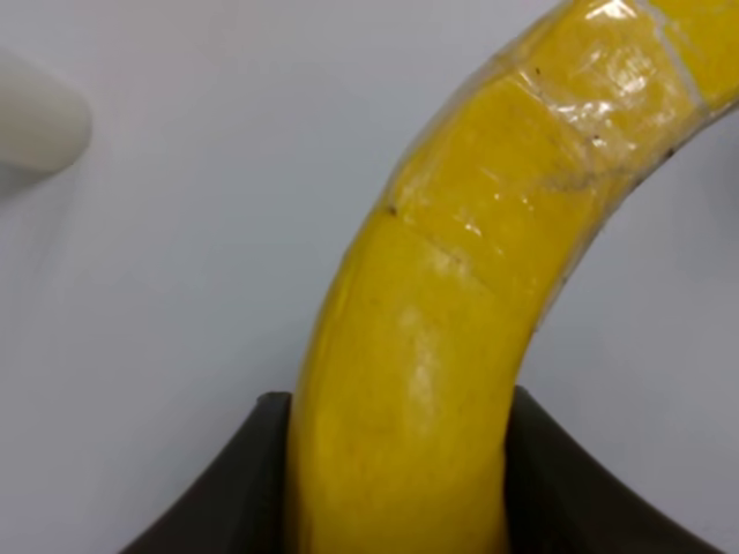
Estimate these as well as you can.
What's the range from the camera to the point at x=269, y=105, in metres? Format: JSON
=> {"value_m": 0.339}
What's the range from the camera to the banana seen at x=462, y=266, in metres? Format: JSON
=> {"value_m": 0.087}
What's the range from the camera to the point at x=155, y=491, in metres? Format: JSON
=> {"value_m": 0.332}
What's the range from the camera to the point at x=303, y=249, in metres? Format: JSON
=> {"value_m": 0.332}
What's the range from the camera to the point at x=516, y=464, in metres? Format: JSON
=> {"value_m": 0.098}
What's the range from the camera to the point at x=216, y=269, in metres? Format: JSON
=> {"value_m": 0.336}
